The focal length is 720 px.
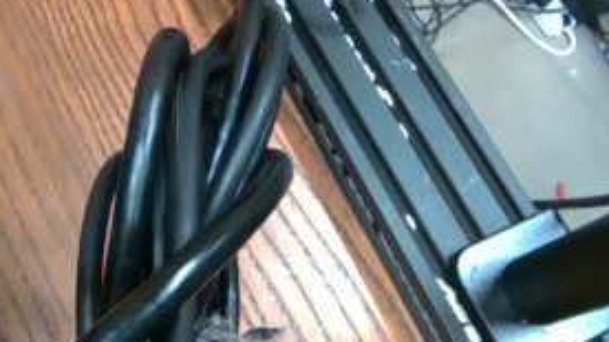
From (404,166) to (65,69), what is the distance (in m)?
0.142

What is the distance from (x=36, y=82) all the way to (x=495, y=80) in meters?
1.308

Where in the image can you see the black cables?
[199, 162]

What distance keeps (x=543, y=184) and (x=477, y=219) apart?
119.6 centimetres

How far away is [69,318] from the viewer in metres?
0.249

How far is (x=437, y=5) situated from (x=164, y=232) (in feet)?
4.886

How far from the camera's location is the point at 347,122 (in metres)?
0.292

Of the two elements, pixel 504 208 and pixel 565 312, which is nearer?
pixel 565 312

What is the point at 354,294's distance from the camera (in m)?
0.283

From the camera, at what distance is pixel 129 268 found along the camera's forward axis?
0.094m

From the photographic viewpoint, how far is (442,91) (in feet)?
1.007

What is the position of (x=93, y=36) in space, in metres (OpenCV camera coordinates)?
(-0.089, -0.057, 0.292)

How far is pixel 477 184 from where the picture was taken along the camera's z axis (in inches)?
11.52

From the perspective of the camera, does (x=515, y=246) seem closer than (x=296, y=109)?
Yes

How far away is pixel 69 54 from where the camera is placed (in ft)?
0.940

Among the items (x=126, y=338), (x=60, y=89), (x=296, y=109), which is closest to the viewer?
(x=126, y=338)

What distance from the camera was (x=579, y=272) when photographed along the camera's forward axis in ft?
0.793

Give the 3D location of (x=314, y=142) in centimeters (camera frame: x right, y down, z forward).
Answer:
(0.3, -1.2, 30.1)
